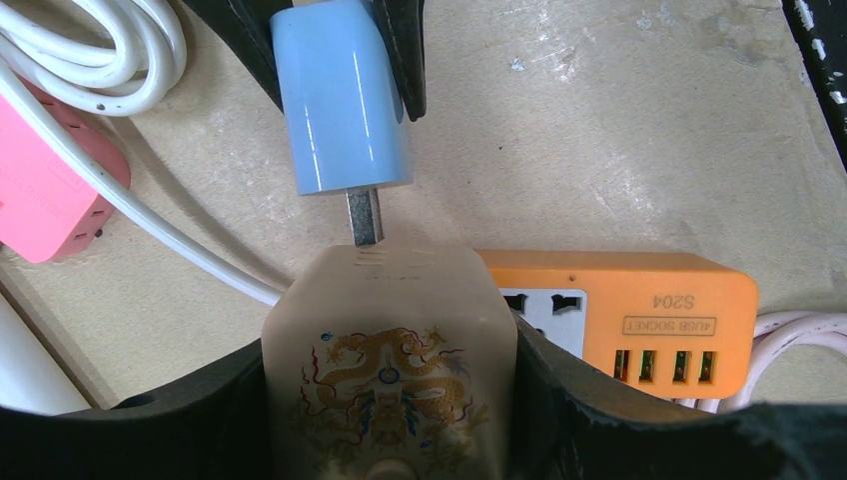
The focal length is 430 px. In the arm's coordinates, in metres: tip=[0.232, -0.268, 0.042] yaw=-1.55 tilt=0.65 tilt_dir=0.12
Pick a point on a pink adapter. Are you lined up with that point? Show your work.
Pink adapter: pixel (54, 210)
Spot straight below the gripper: (407, 314)
Offset right in the picture: about -0.138 m
Offset up in the picture: about 0.032 m
Picture right, in the arm's axes = (cos(yaw), sin(yaw)) = (cos(-1.55), sin(-1.55)) = (0.021, -1.000)
Picture up, in the arm's axes = (-sin(yaw), cos(yaw)) = (1.000, 0.021)
Move = offset right * picture right + offset up * picture up = -0.138 * (0.021, -1.000) + 0.032 * (1.000, 0.021) = (0.029, 0.139) m
New position = tip + move = (0.232, -0.268) + (0.029, 0.139) = (0.261, -0.129) m
Length of the move = sqrt(0.029^2 + 0.139^2) = 0.142 m
Lined up (within 0.02 m)? 0.142 >= 0.02, so no
